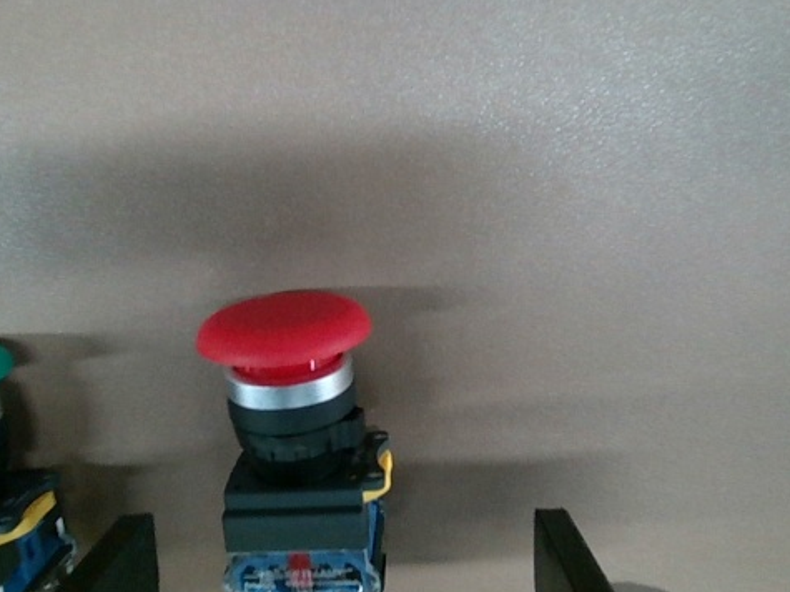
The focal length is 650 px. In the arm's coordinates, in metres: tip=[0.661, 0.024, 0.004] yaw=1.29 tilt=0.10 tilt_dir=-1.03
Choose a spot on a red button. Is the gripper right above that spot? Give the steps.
Red button: pixel (286, 336)
Where the gripper would land: (345, 522)
Gap right in the image ≈ -0.011 m
Gap up in the image ≈ 0.052 m
Image right, in the arm's axes = (cos(yaw), sin(yaw)) = (cos(1.29), sin(1.29)) = (0.277, 0.961)
Image up, in the arm's axes = (-sin(yaw), cos(yaw)) = (-0.961, 0.277)
Move = gap right · image right + gap up · image up = -0.011 · (0.277, 0.961) + 0.052 · (-0.961, 0.277) = (-0.053, 0.004) m
Target = tip + move = (0.661, 0.024) + (-0.053, 0.004) = (0.608, 0.028) m
Distance to move = √((-0.053)² + 0.004²) = 0.053 m
Lined up (within 0.02 m)? 0.053 ≥ 0.02, so no
